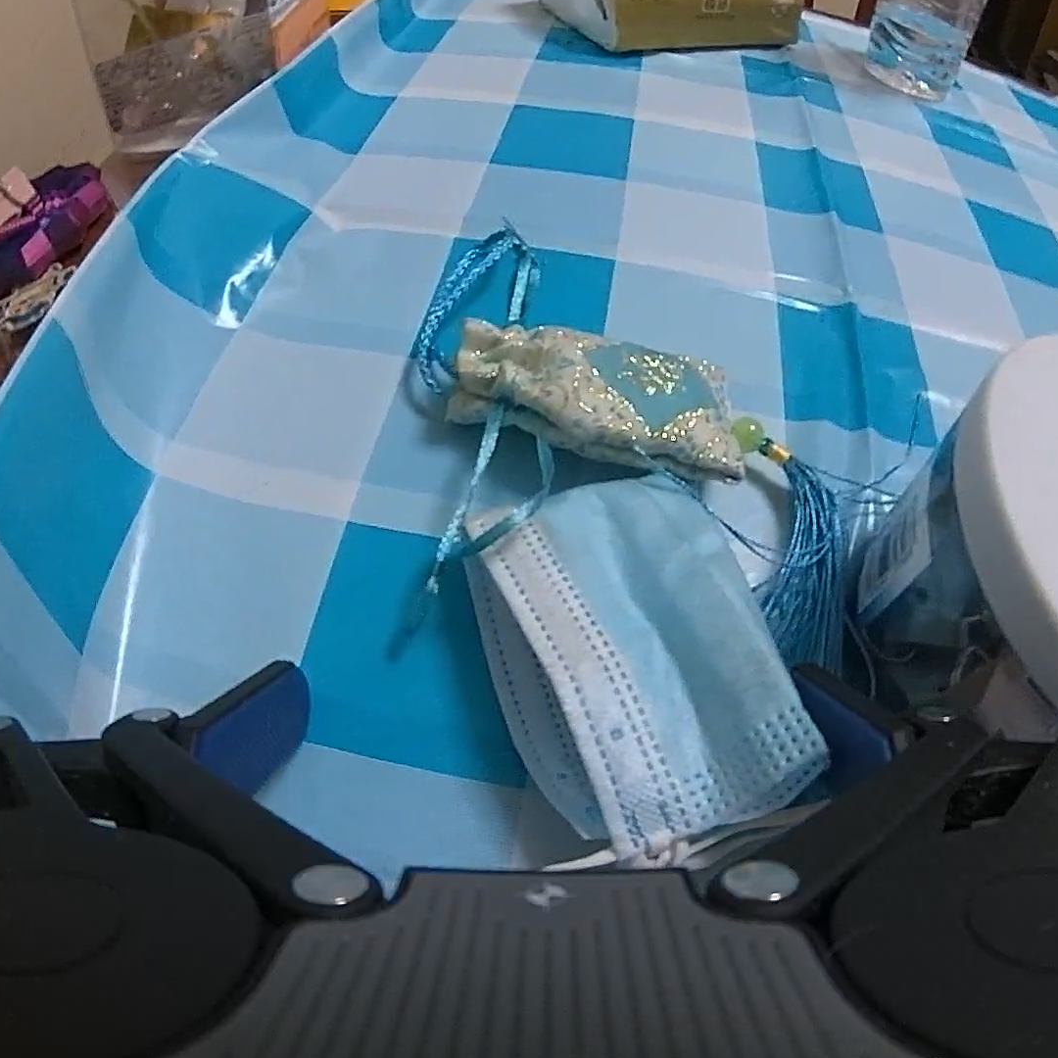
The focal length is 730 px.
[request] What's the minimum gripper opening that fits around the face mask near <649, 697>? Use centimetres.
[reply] 5.5 cm
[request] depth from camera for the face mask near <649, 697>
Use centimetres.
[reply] 12.8 cm
